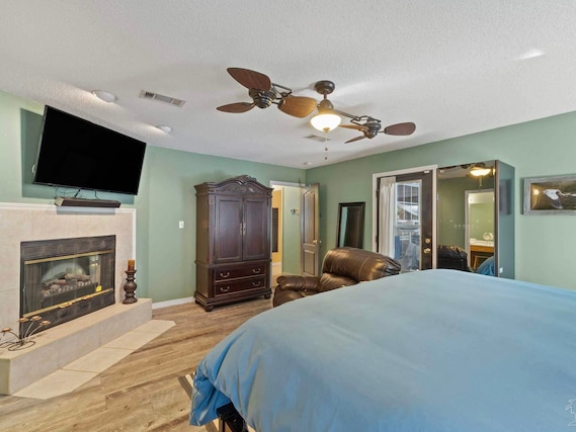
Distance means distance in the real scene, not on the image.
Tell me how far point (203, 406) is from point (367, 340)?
97cm

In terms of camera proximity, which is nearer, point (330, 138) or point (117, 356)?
point (117, 356)

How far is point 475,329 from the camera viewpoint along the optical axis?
3.71 feet

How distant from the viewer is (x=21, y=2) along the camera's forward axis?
1.43 meters

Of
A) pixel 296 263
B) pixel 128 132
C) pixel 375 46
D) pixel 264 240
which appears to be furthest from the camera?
pixel 296 263

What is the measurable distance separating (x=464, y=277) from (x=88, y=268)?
397cm

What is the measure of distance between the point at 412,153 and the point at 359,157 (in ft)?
3.20

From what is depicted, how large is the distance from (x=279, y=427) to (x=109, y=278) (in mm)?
3368

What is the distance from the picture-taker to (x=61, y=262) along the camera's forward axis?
9.71 ft

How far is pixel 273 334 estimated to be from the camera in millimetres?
1197

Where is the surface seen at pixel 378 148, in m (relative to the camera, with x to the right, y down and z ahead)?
(1.42, -1.06, 4.11)

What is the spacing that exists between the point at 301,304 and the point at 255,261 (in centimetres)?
299

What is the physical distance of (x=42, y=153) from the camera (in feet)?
8.38

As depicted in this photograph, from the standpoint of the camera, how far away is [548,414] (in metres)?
0.65

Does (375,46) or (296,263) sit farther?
(296,263)

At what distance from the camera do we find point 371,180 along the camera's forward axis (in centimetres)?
456

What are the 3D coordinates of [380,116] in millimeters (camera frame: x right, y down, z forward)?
(991, -1061, 2806)

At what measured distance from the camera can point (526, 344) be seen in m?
0.98

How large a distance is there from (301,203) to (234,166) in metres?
1.67

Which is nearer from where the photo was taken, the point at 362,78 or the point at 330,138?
the point at 362,78

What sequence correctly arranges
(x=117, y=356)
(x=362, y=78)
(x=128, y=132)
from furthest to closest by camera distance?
(x=128, y=132) → (x=117, y=356) → (x=362, y=78)

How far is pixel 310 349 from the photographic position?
104cm

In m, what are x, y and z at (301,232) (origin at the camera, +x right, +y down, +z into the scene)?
(0.29, 0.35, 5.69)
